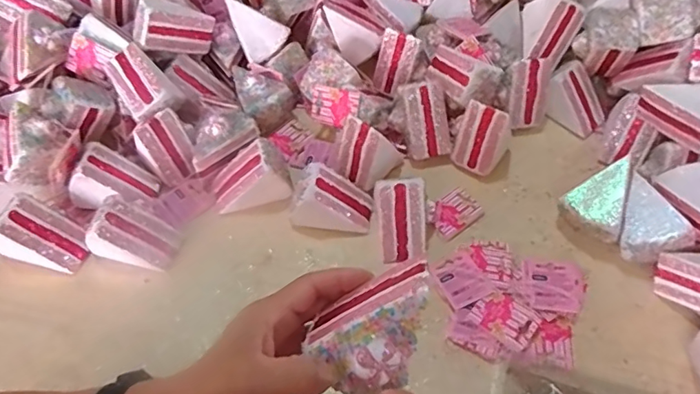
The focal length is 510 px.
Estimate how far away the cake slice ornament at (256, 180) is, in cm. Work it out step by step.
Edges: (211, 185), (287, 165)
True size ≈ 8.9 cm
Size in the image = √((287 − 211)² + (185 − 165)²) = 79 px
Depth = focal length × true size ÷ size in the image = 510 × 8.9 ÷ 79 = 57.5 cm
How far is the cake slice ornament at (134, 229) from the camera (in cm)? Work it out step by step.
Edges: (91, 219), (179, 249)
True size ≈ 10.0 cm
Size in the image = √((179 − 91)² + (249 − 219)²) = 93 px
Depth = focal length × true size ÷ size in the image = 510 × 10.0 ÷ 93 = 54.8 cm
